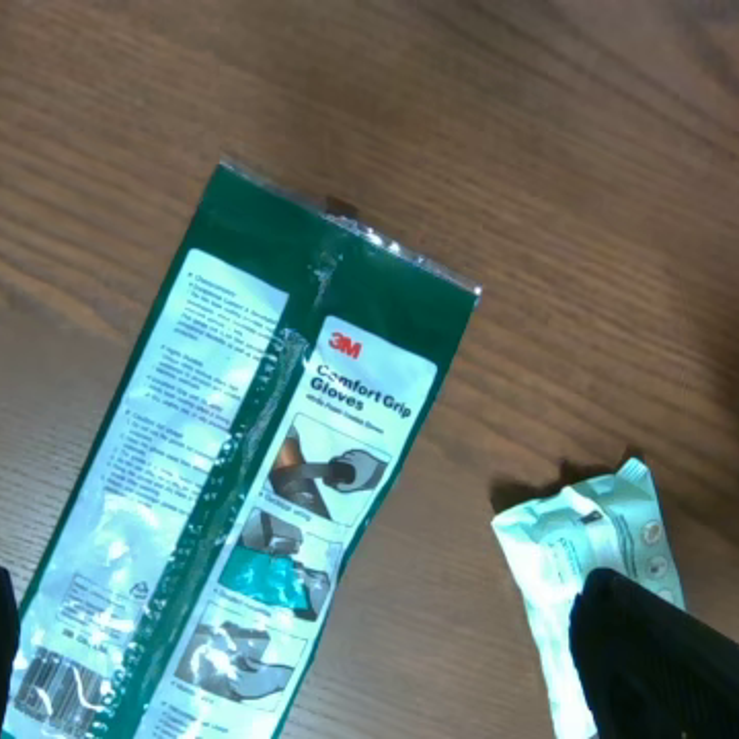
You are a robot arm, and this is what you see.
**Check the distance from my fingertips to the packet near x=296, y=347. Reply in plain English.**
216 millimeters away.

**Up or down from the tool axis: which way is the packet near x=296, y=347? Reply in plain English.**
It's down.

